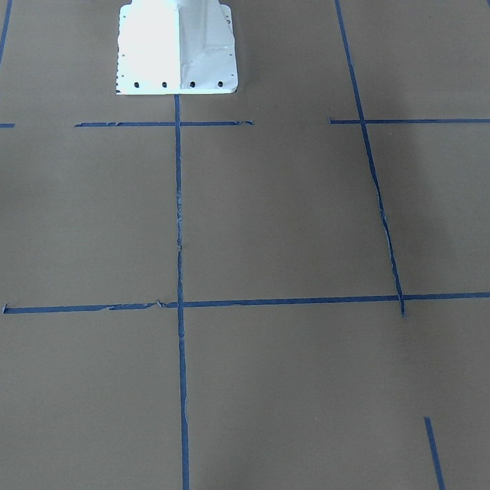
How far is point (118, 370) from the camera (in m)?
0.78
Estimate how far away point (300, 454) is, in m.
0.75
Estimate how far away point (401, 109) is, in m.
1.04
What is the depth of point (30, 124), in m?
0.98
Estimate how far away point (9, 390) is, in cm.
76.2
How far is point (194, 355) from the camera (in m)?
0.80
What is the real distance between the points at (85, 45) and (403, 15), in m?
0.78
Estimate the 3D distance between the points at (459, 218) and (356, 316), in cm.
30.8
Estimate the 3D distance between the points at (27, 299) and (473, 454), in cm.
78.4
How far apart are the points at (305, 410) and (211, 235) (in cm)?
35.1
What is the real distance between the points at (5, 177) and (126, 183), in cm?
23.6
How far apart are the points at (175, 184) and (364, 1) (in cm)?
71.6
